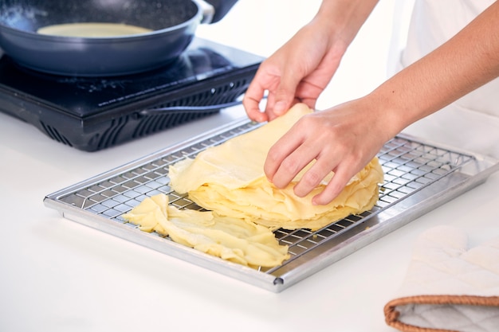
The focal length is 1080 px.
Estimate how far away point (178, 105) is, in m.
1.364
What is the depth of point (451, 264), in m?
0.974
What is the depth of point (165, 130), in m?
1.409
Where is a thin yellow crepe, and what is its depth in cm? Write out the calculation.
Pixel: (252, 189)
Opposite edges: (170, 169), (376, 197)
Size in pixels = √((376 - 170)² + (197 - 169)²) = 208 px
Actual size ≈ 22.0 cm
Distance from the camera = focal length · actual size / size in pixels = 1080 · 22.0 / 208 = 114.2 cm
